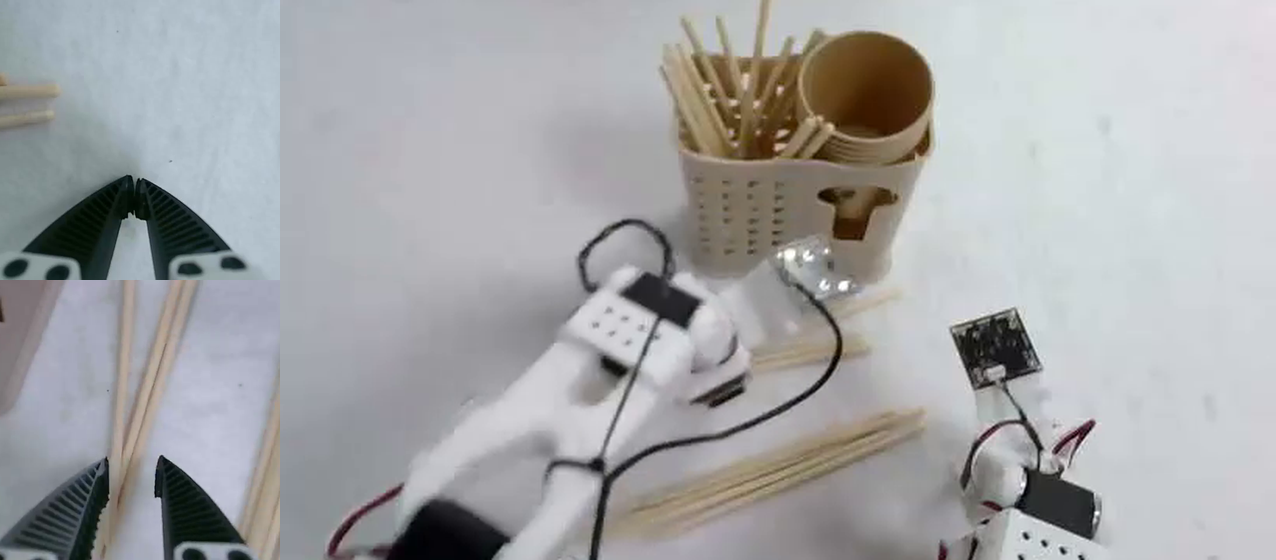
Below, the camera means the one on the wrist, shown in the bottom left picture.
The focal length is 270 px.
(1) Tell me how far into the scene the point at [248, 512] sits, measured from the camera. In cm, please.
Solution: 15.4 cm, roughly.
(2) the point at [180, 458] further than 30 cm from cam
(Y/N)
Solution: N
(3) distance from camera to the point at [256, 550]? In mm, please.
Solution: I'd say 157 mm.
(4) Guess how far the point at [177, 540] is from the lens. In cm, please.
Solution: Looks like 8.3 cm.
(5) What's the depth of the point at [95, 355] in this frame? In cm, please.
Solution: Roughly 14.3 cm.
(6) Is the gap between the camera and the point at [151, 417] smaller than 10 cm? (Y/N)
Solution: N
